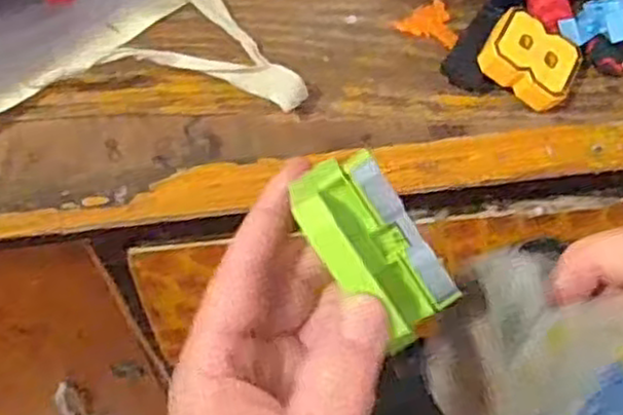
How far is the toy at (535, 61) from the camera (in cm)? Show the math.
Edge pixels: (489, 35), (570, 90)
Actual size ~ 6.5 cm
Apparent size = sqrt((570 - 489)**2 + (90 - 35)**2) = 98 px
Focal length ~ 740 px
Depth = focal length * actual size / apparent size = 740 * 6.5 / 98 = 49.1 cm
